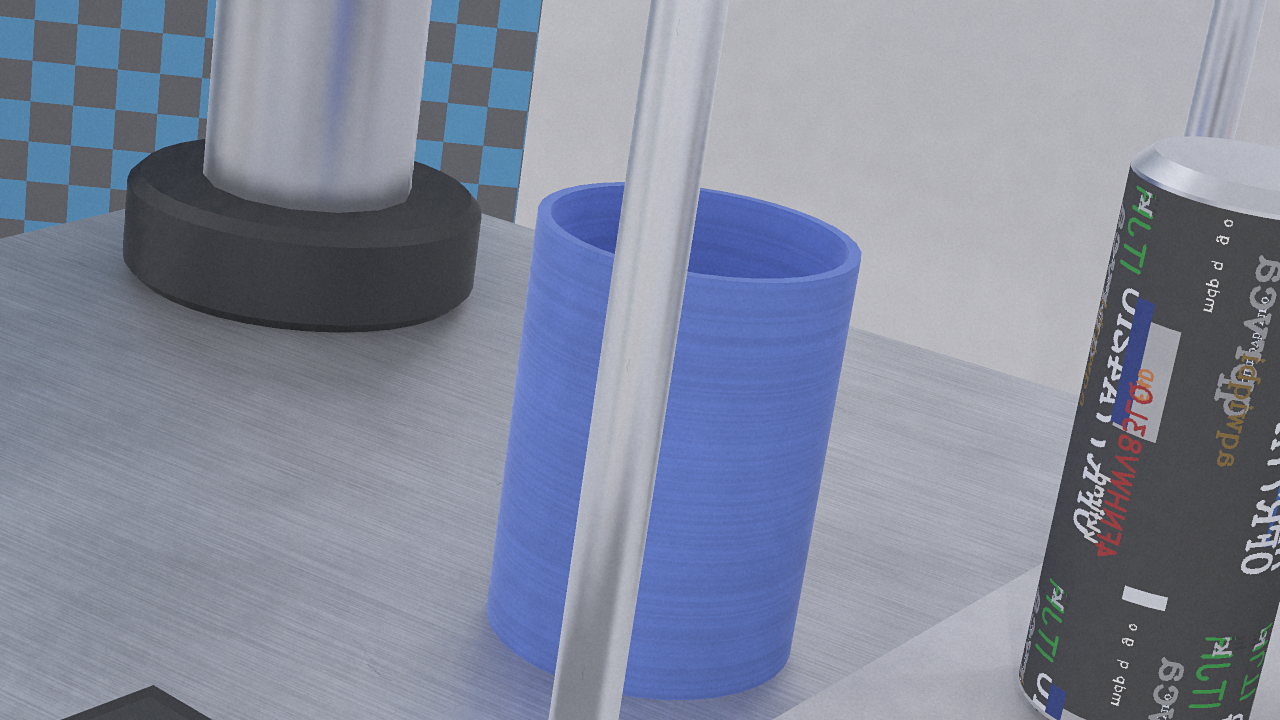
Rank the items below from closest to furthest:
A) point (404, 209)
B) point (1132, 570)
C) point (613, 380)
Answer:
point (613, 380), point (1132, 570), point (404, 209)

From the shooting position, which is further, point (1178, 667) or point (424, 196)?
point (424, 196)

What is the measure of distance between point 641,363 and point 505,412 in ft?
0.986

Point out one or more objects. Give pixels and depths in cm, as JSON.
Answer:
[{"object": "mug", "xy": [712, 441], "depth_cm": 51.1}]

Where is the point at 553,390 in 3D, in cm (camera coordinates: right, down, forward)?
(-2.0, 0.7, 52.1)

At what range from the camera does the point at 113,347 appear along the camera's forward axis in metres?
0.701

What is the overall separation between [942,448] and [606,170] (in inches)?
15.71

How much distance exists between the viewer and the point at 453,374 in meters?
0.721

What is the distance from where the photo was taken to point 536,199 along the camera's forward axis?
110.7 cm

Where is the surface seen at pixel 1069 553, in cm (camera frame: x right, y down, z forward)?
(9.6, 4.3, 49.9)

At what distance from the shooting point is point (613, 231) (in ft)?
1.855

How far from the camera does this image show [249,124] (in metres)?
0.742

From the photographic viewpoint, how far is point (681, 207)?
39.0 centimetres

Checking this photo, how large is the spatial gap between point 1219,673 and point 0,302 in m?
0.417

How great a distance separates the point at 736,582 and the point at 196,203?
290mm

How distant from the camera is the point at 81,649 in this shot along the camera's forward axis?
0.516 m

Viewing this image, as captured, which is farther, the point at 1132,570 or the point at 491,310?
the point at 491,310

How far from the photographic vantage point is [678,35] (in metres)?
0.379
